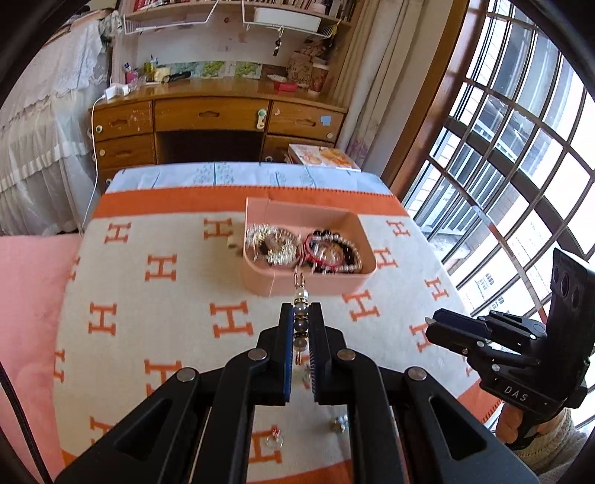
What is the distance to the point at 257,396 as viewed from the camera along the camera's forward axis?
0.064 meters

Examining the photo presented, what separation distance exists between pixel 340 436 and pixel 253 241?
26.0cm

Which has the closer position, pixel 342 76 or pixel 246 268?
pixel 246 268

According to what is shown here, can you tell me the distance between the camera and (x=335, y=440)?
18.1cm

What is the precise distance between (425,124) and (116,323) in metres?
1.018

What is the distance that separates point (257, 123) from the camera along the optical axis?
843mm

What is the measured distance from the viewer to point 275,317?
266 millimetres

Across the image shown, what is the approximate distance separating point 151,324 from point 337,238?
11.24 inches

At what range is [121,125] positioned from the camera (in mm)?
643

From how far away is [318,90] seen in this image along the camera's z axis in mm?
935

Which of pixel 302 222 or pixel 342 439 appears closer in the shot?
pixel 342 439

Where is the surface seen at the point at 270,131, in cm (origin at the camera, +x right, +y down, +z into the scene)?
(-11.2, -51.9, 88.3)

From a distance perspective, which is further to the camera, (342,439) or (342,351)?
(342,439)

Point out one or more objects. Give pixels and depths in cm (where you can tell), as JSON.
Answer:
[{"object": "pink cushion", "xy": [30, 317]}, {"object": "beaded pearl earring", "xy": [300, 295], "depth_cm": 12.9}, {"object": "barred window", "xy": [521, 168]}, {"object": "wooden desk", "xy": [216, 123], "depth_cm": 79.8}, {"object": "pink box", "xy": [316, 279], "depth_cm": 26.7}, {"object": "H-patterned blanket", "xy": [167, 298], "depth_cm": 24.6}]

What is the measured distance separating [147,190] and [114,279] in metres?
0.199

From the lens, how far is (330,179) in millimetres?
504

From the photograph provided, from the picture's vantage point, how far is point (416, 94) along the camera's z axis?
637 mm

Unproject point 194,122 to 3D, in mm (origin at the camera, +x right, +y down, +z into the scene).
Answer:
(-419, -538, 766)
